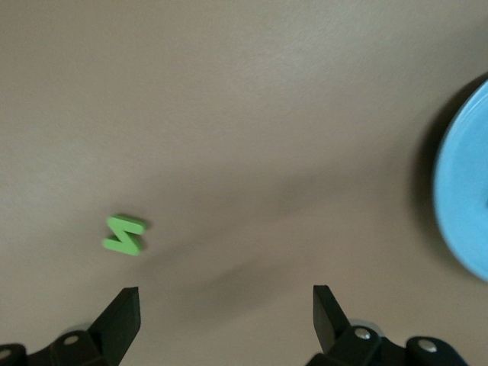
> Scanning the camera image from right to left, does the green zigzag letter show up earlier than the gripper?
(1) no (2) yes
(1) no
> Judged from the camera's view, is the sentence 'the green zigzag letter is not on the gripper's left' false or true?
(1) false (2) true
(1) false
